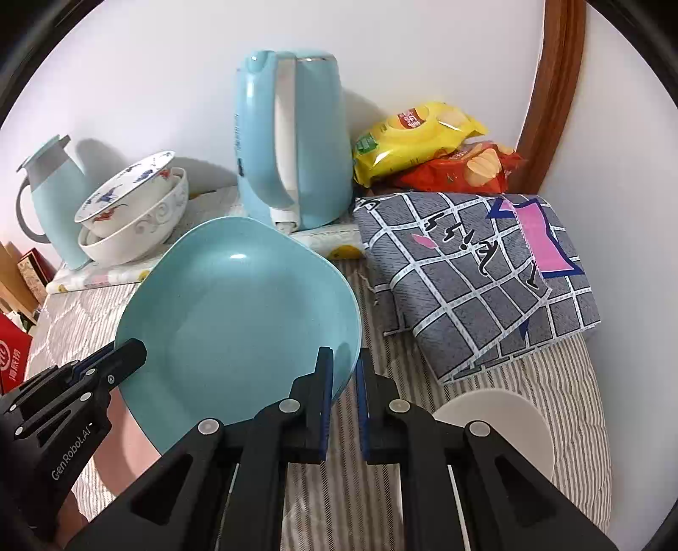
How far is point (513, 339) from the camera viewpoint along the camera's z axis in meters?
0.219

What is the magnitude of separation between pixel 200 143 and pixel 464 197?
1.260ft

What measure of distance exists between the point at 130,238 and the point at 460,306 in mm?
347

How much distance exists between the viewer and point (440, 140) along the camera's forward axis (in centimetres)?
26.3

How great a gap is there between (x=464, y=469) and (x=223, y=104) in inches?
17.46

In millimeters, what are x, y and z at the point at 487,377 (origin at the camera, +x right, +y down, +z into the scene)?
(133, 82, 208)

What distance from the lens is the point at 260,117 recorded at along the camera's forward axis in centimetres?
15.2

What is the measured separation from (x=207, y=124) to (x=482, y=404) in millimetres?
470

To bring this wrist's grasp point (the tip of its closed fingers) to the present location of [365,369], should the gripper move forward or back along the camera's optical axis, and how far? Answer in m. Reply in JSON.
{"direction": "back", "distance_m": 0.030}

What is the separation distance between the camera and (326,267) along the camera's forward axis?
0.134 meters

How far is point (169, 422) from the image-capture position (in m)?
0.116

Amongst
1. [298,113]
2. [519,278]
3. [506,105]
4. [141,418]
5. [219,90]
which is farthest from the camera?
[506,105]

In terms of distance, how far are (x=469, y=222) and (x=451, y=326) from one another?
0.120 m

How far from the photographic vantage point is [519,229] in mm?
226

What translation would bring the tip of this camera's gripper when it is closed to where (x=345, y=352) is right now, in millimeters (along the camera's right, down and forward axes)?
(0, -6, -8)

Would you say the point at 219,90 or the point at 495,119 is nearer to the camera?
the point at 219,90

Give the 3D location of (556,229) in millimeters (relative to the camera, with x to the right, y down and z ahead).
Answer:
(258, -72, 234)

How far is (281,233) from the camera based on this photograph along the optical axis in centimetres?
14.3

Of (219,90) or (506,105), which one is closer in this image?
(219,90)

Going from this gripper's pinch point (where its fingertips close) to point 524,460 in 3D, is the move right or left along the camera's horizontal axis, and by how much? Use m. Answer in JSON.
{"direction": "right", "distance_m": 0.050}

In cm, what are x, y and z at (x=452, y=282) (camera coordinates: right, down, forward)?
(8.7, -0.5, 19.8)

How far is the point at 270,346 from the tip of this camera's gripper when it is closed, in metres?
0.045

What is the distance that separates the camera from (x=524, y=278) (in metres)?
0.227

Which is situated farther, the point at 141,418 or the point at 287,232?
the point at 287,232

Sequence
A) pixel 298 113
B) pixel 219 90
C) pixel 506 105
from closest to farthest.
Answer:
pixel 298 113 → pixel 219 90 → pixel 506 105

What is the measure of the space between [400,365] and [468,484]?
168 millimetres

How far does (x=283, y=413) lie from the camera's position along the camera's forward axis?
7.3 cm
